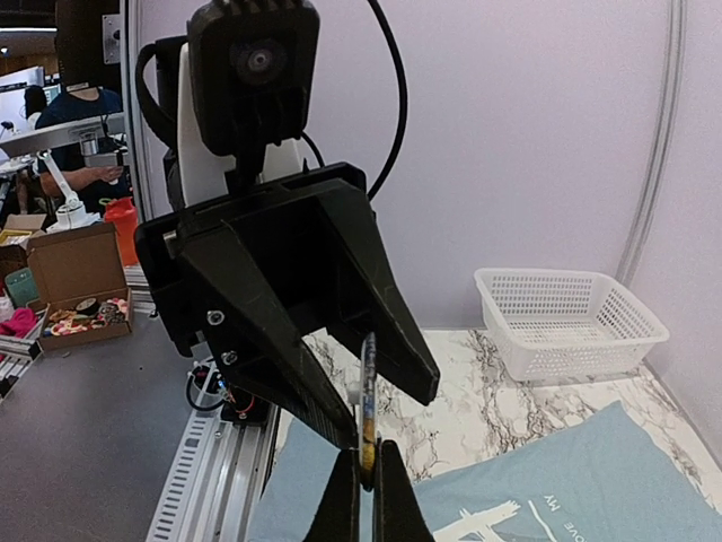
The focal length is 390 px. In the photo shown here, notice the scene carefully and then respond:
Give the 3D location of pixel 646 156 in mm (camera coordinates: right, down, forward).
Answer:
(628, -238, 638)

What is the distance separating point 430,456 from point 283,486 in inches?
7.68

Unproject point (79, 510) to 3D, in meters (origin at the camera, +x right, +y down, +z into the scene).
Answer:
(-0.342, 0.305, 0.338)

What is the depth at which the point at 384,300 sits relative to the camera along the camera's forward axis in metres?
0.122

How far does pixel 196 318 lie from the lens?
159 millimetres

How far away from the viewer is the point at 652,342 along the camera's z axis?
1.708 ft

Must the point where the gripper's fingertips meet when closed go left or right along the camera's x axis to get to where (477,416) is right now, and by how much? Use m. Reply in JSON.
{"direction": "right", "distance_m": 0.188}

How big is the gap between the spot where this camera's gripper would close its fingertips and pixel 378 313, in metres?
0.049

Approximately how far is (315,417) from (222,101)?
0.099 m

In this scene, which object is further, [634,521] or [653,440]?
[653,440]

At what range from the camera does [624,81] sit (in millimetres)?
567

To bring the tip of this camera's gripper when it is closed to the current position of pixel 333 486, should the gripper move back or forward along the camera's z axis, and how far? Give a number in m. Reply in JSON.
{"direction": "back", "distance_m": 0.019}

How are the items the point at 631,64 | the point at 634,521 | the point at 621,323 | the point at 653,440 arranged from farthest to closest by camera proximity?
the point at 621,323 > the point at 631,64 > the point at 653,440 > the point at 634,521

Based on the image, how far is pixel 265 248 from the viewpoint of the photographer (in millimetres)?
148

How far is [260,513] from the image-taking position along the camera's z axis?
0.380 m

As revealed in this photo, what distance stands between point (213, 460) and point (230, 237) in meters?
0.437

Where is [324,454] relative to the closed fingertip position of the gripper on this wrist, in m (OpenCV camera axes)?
(-0.036, 0.189, 0.371)

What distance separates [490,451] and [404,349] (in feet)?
1.509

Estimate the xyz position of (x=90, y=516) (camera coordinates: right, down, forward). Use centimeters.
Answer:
(-32.2, 30.6, 33.6)

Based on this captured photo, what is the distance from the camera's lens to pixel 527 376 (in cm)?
59.0

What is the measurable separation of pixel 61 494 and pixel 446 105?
0.830 meters

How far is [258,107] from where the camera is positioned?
0.381 feet

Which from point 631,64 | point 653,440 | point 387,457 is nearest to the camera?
point 387,457

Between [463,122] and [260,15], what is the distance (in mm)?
606

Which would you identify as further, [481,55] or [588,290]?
[588,290]

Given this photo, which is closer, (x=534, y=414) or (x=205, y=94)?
(x=205, y=94)

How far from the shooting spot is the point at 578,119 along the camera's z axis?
0.611 m
